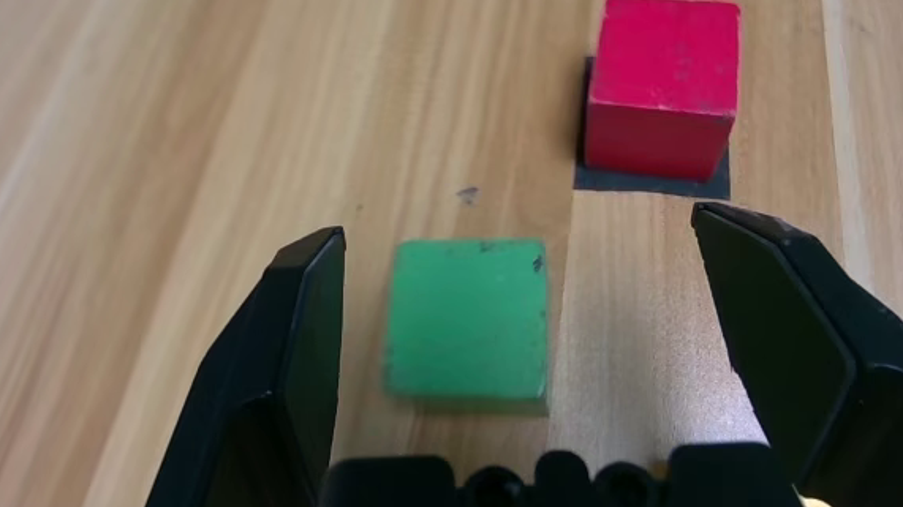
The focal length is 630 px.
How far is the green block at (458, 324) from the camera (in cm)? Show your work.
Real size ≈ 3.8 cm
Edges: (389, 324), (546, 324)
Apparent size = 546 - 389 = 157 px
Depth = focal length · real size / apparent size = 630 · 3.8 / 157 = 15.2 cm
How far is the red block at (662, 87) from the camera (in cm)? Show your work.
Real size ≈ 5.2 cm
Edges: (654, 174), (672, 0)
Apparent size = √((672 - 654)² + (174 - 0)²) = 175 px
Depth = focal length · real size / apparent size = 630 · 5.2 / 175 = 18.7 cm
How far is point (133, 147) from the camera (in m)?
0.238
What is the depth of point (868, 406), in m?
0.074
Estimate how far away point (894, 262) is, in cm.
18.5
